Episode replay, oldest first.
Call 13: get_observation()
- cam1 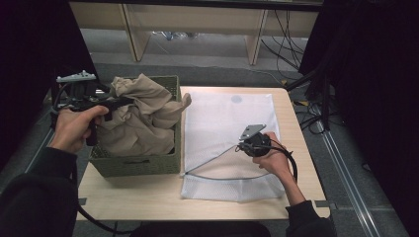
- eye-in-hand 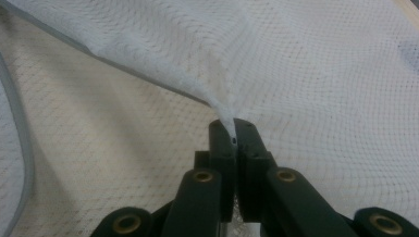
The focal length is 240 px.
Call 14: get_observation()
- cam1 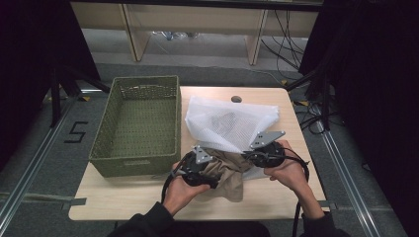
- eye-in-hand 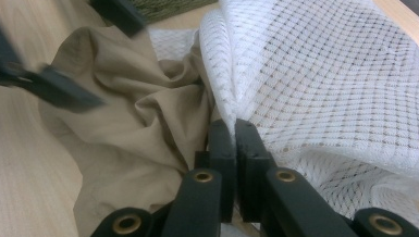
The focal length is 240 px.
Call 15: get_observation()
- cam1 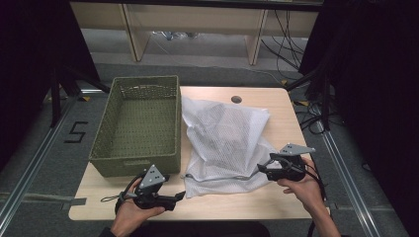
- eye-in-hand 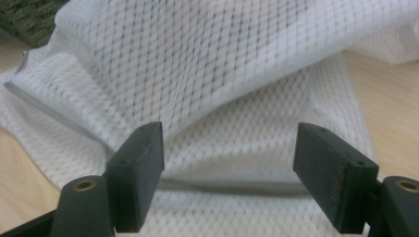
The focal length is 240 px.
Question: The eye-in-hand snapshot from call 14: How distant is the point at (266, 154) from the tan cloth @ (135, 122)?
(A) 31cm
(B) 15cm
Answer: (B) 15cm

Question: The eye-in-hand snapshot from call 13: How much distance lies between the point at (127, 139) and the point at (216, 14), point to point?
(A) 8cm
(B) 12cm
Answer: (B) 12cm

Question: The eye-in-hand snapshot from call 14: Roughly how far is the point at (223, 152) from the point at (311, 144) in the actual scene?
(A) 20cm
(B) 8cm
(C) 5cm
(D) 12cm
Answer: (B) 8cm

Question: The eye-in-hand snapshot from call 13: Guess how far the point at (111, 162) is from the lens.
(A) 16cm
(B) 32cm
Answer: (A) 16cm

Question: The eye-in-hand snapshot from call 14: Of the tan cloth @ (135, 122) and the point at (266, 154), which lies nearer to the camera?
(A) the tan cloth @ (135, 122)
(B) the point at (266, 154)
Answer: (B) the point at (266, 154)

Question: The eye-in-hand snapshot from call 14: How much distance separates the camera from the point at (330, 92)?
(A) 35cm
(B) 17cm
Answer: (B) 17cm

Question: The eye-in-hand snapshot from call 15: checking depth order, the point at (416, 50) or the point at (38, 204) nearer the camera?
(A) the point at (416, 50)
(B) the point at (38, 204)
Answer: (B) the point at (38, 204)

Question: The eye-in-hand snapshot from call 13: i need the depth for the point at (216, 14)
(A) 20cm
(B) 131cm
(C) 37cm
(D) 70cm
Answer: (A) 20cm

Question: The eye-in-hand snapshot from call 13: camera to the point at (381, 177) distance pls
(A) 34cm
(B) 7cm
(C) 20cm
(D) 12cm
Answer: (C) 20cm

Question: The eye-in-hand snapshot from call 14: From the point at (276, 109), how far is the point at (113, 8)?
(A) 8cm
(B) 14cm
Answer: (B) 14cm

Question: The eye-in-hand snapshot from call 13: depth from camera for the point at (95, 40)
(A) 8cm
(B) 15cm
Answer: (B) 15cm

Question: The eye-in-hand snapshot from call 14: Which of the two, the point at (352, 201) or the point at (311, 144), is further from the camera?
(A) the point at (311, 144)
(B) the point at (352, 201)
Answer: (B) the point at (352, 201)

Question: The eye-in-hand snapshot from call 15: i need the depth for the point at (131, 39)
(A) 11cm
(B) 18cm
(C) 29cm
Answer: (B) 18cm

